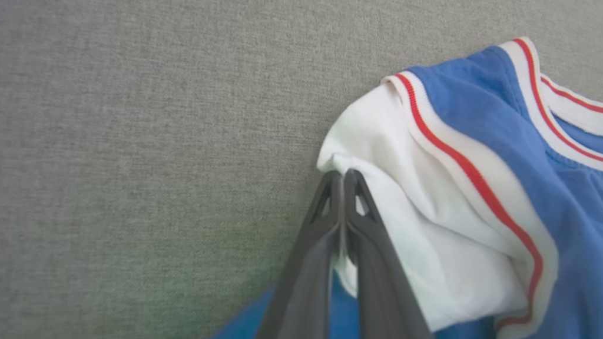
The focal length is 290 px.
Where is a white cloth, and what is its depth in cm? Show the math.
Pixel: (454, 252)
Endpoints: (346, 109), (490, 314)
Size in the image = sqrt((490 - 346)^2 + (314 - 109)^2) = 251 px
True size ≈ 10.5 cm
Depth = focal length * true size / size in the image = 290 * 10.5 / 251 = 12.1 cm
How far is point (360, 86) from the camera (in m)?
0.145
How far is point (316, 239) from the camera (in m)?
0.074
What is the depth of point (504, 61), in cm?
16.0
